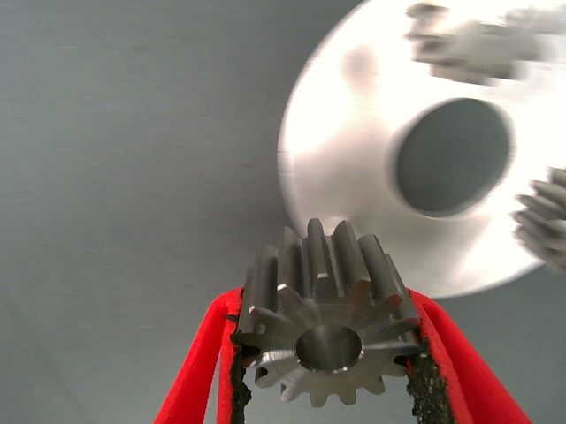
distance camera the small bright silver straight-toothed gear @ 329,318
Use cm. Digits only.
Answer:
7.4
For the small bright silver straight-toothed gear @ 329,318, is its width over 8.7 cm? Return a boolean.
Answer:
False
